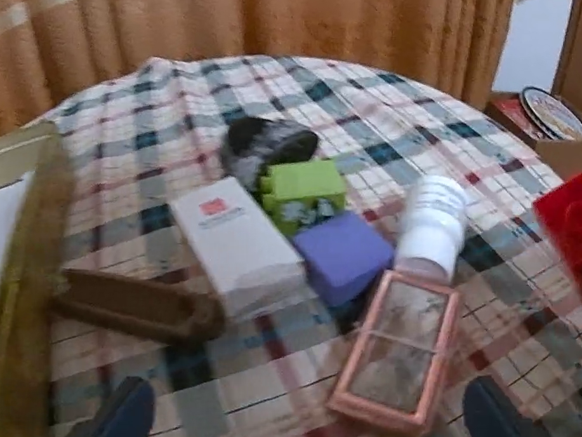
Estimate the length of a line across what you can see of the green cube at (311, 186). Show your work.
Physical size ≈ 4.5 cm
Endpoints: (264, 209), (339, 174)
Apparent size = √((339 - 264)² + (209 - 174)²) = 83 px
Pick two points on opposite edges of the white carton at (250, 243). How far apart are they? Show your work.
Physical size ≈ 4.0 cm
Endpoints: (204, 269), (276, 229)
Apparent size = √((276 - 204)² + (269 - 229)²) = 82 px
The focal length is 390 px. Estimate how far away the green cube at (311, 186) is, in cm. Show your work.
Distance from the camera = focal length · physical size / apparent size = 390 · 4.5 / 83 = 21.1 cm
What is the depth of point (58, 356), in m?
0.17
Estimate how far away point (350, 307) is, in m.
0.19
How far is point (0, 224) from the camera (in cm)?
21.8
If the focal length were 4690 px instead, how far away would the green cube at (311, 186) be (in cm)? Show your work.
Distance from the camera = focal length · physical size / apparent size = 4690 · 4.5 / 83 = 254.3 cm
